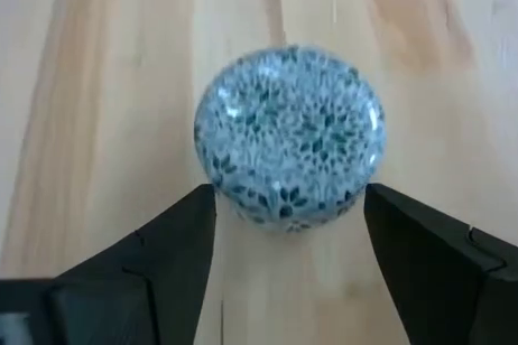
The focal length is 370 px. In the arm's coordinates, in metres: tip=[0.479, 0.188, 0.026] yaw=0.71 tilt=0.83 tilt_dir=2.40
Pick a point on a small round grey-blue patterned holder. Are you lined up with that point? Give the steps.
Small round grey-blue patterned holder: at (288, 132)
Where the gripper would land if lowered straight down: (299, 206)
Gap right in the picture ~ -0.002 m
Gap up in the picture ~ 0.013 m
Picture right, in the arm's axes = (cos(yaw), sin(yaw)) = (cos(0.71), sin(0.71)) = (0.758, 0.652)
Picture up, in the arm's axes = (-sin(yaw), cos(yaw)) = (-0.652, 0.758)
Move = gap right * picture right + gap up * picture up = -0.002 * (0.758, 0.652) + 0.013 * (-0.652, 0.758) = (-0.010, 0.009) m
New position = tip + move = (0.479, 0.188) + (-0.010, 0.009) = (0.469, 0.197) m
Distance to move = sqrt((-0.010)**2 + 0.009**2) = 0.013 m
Lined up (within 0.02 m)? 0.013 < 0.02, so yes
